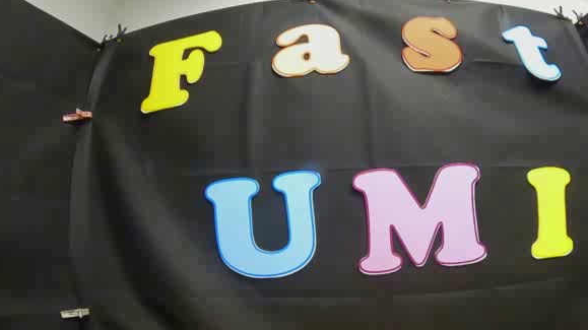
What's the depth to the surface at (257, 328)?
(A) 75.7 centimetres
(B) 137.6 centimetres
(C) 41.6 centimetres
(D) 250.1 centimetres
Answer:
A
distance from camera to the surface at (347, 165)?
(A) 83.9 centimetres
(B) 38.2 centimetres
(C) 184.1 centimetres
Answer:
A
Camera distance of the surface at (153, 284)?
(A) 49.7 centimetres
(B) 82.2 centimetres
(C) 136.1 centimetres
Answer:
B
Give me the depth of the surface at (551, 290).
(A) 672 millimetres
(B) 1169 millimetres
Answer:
A
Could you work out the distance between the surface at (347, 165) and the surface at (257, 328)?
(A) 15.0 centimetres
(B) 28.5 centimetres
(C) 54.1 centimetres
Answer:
C
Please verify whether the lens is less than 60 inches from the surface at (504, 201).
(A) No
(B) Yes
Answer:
B
